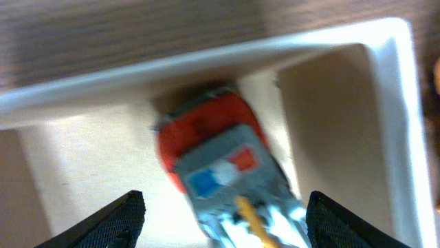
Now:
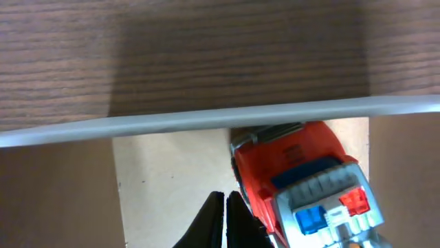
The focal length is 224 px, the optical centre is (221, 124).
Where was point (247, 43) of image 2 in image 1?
[146, 32]
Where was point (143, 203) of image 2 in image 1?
[69, 205]
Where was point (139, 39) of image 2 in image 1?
[35, 42]
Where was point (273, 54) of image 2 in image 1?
[174, 40]
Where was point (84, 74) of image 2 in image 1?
out of view
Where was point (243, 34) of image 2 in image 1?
[141, 23]
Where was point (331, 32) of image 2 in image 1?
[228, 10]
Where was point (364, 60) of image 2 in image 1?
[264, 34]
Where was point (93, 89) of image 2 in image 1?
out of view
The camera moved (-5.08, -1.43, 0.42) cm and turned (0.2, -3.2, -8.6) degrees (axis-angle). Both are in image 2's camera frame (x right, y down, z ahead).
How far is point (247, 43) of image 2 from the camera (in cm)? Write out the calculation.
In image 1: (146, 32)
Lens distortion: small
With the camera's turn undone = (146, 32) rotated by (-0.2, 3.2, 8.6) degrees = (174, 25)
Parallax in x = 174 - 247 = -73 px
Pixels from centre = 174 - 221 = -47 px
Depth = (focal length · move right - pixels from centre · move ahead) / parallax = (224 · (-5.08) - (-47) · 0.42) / (-73) = (-1137.92 - (-19.74)) / (-73) = -1118.18 / (-73) = 15.3 cm
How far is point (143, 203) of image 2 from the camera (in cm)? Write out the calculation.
In image 1: (69, 205)
Lens distortion: small
With the camera's turn undone = (69, 205) rotated by (-0.2, 3.2, 8.6) degrees = (77, 181)
Parallax in x = 77 - 143 = -66 px
Pixels from centre = 77 - 221 = -144 px
Depth = (focal length · move right - pixels from centre · move ahead) / parallax = (224 · (-5.08) - (-144) · 0.42) / (-66) = (-1137.92 - (-60.48)) / (-66) = -1077.44 / (-66) = 16.3 cm
